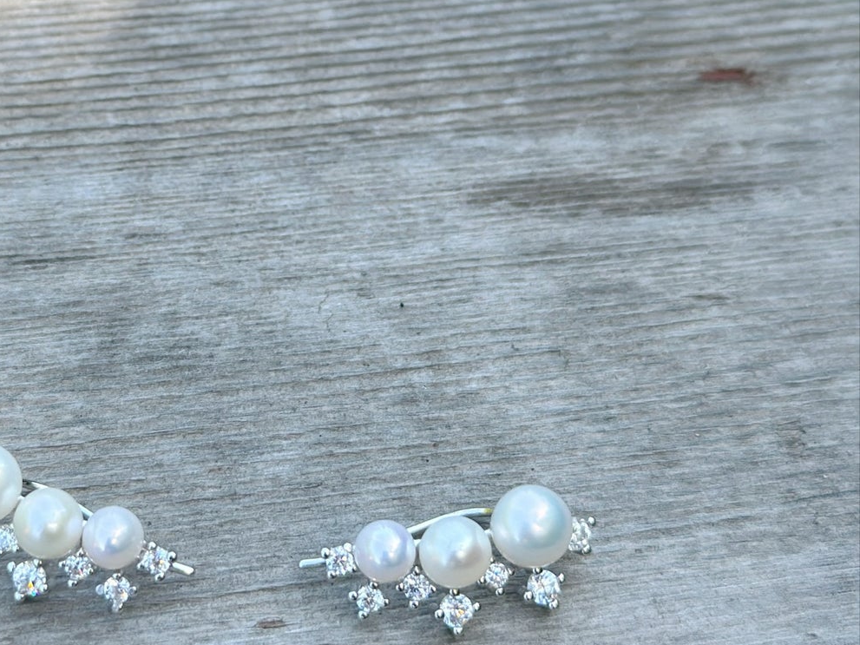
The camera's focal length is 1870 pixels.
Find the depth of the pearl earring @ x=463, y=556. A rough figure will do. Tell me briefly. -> 15 cm or so.
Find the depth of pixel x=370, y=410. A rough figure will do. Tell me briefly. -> Depth: 16 cm.
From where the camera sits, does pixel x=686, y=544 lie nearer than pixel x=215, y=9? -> Yes.
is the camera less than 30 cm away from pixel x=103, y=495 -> Yes.
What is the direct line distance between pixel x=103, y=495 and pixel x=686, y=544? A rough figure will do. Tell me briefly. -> About 5 cm.
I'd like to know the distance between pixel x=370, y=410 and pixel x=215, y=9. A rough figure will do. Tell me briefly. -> Roughly 4 cm.
